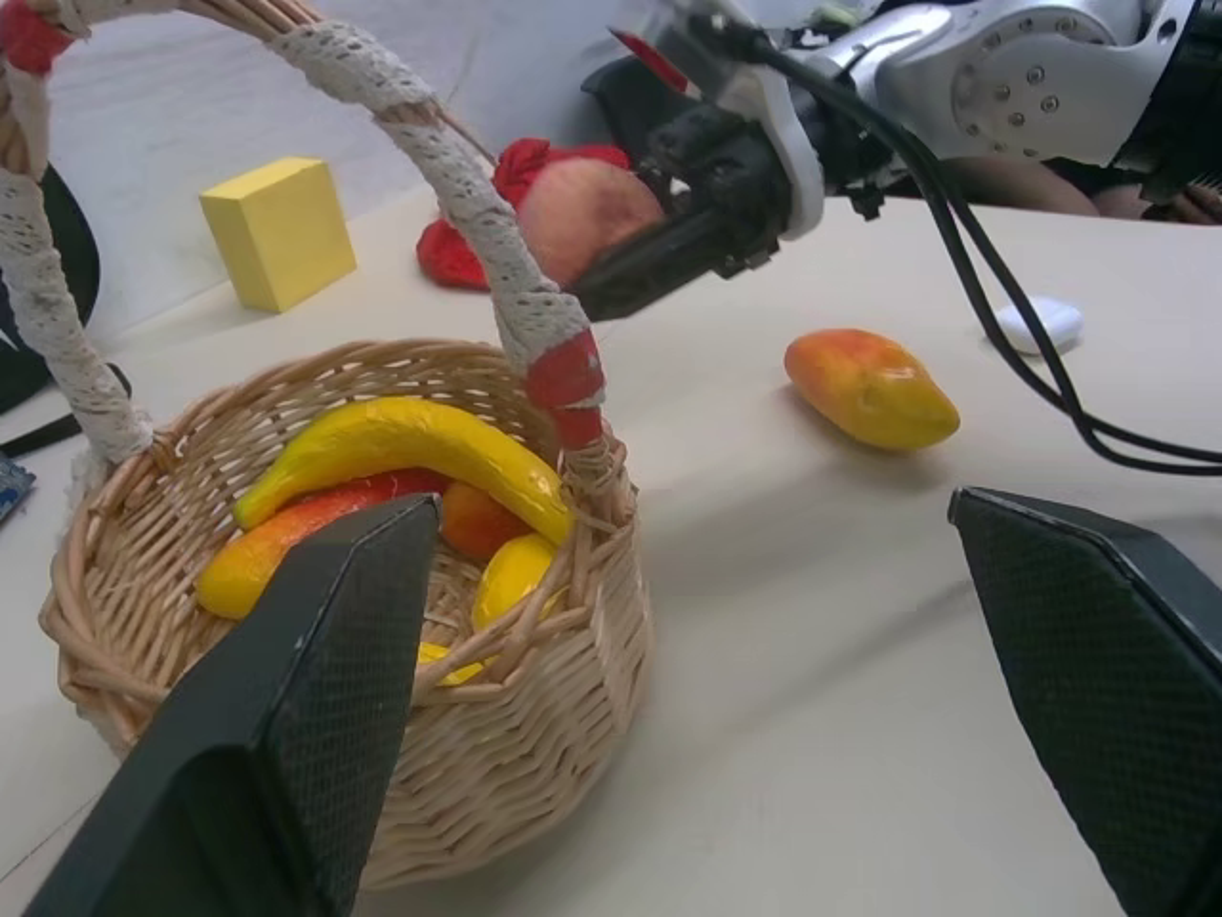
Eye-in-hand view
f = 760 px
Question: Let me know whether the mango at pixel (850, 373) exceeds 0.07 m in width. Write 1 for yes and 0 for no.
Answer: 0

Question: What's nearer the camera in this picture, the basket at pixel (503, 749) or the mango at pixel (850, 373)?
Answer: The basket.

